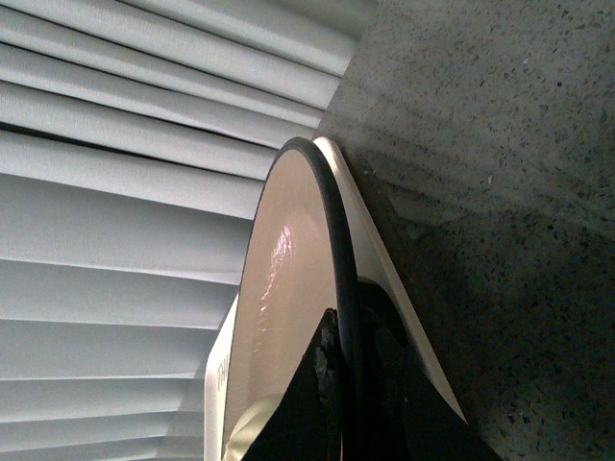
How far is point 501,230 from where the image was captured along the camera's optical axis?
0.148 m

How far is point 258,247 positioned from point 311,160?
12.8cm

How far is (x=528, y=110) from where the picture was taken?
0.146m

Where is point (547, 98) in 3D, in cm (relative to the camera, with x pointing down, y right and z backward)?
(-5.1, 8.9, -14.0)

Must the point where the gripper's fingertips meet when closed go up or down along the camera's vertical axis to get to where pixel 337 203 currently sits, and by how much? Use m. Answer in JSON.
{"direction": "up", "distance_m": 0.031}

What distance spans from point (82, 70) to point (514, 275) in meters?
0.308

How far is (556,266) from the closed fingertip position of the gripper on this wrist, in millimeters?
80

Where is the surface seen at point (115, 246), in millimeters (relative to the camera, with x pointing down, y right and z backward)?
(12, -203, -401)

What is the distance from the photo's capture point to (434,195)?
0.615 feet

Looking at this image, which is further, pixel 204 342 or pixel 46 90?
pixel 204 342

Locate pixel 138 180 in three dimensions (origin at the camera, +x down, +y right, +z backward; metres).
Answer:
(-0.050, -0.154, -0.347)

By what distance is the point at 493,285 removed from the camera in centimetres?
14.7

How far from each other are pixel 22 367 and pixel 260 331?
0.480 m

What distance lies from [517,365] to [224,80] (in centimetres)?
27.9

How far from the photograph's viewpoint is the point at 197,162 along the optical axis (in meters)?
0.347

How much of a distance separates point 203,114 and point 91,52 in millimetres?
87

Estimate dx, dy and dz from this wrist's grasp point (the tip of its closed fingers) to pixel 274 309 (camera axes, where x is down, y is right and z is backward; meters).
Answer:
(0.024, -0.029, -0.136)

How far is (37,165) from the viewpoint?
1.031 feet

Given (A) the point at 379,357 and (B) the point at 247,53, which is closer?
(A) the point at 379,357

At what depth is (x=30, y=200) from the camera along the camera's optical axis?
35.9 cm

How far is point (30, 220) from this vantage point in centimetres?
36.3

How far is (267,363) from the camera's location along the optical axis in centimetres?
23.7

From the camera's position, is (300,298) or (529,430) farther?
(300,298)

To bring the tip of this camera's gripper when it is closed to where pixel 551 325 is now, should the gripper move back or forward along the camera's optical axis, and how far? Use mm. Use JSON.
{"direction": "forward", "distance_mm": 24}

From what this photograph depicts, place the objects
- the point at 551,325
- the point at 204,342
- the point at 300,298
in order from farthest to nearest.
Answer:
the point at 204,342
the point at 300,298
the point at 551,325

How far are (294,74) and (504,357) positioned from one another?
254 mm

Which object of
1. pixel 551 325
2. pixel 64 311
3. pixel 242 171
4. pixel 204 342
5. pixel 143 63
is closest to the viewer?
pixel 551 325
